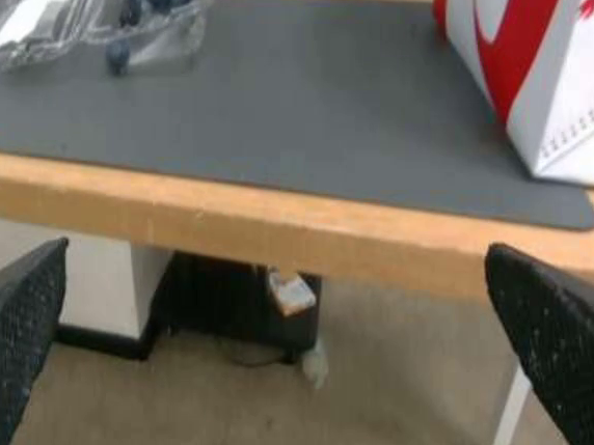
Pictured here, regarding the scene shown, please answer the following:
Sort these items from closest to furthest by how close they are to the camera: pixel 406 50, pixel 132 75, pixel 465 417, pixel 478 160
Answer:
1. pixel 478 160
2. pixel 132 75
3. pixel 406 50
4. pixel 465 417

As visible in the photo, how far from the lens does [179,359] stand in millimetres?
1251

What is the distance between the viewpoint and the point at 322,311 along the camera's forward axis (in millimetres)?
1426

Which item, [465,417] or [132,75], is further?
[465,417]

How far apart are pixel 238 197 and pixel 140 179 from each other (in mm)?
56

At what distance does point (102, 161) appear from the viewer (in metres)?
0.28

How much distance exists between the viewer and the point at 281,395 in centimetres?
119.8

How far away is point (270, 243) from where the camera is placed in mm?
246

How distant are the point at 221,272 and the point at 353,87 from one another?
1.07 metres

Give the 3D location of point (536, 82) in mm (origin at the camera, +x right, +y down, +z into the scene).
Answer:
(127, -56, 286)

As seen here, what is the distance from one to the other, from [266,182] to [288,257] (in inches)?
1.46

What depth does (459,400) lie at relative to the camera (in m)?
1.25

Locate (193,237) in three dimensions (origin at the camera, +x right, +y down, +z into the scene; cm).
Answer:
(-5.3, 0.6, 25.2)

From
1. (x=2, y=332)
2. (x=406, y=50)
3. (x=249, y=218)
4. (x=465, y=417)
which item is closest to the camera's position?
(x=2, y=332)

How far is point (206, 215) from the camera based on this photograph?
24.7 centimetres

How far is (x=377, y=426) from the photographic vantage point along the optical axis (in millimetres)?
1166

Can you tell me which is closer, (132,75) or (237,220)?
(237,220)

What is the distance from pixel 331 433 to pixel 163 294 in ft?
1.72

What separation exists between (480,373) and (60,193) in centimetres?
125.0

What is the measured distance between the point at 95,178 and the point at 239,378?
1.01 metres

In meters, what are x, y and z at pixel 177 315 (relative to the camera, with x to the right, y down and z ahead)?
(-0.316, 0.186, 1.286)

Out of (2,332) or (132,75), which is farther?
(132,75)

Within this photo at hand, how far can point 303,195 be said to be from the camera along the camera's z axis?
26.2 centimetres
